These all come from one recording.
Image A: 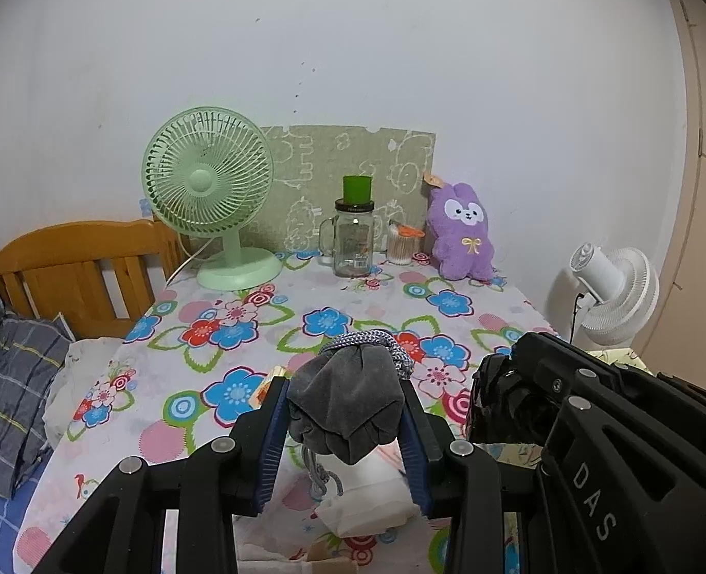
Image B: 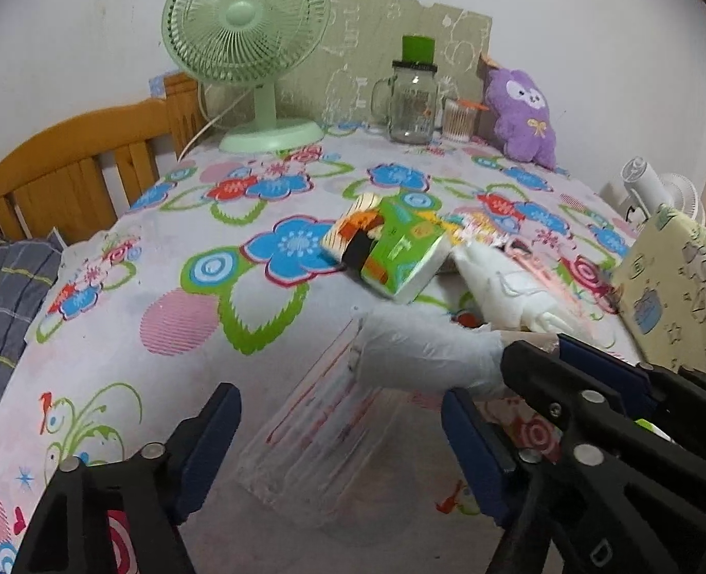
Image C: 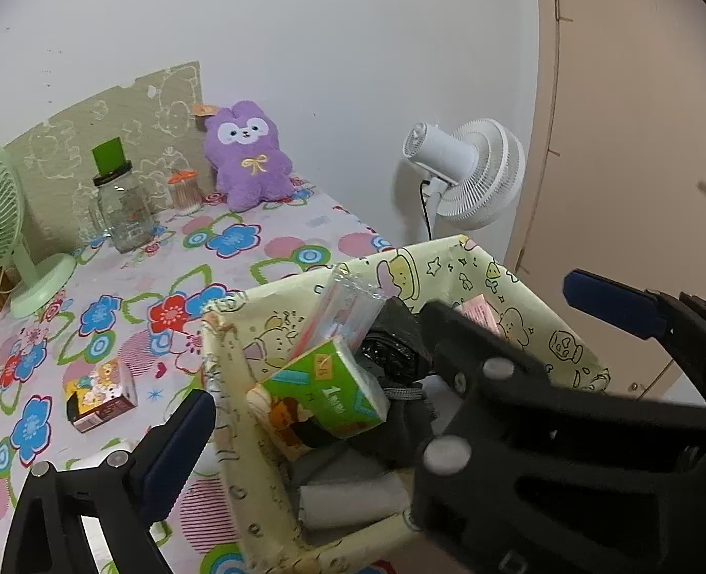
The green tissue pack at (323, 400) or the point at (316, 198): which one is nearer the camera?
green tissue pack at (323, 400)
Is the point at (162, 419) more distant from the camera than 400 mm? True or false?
false
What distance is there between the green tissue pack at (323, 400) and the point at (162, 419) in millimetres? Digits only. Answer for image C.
159
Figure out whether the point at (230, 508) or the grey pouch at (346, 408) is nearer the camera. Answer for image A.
point at (230, 508)
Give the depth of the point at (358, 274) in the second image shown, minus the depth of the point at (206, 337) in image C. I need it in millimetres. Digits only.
60
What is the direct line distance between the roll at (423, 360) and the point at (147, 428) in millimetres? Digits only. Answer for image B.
133
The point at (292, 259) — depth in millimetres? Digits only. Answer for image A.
665
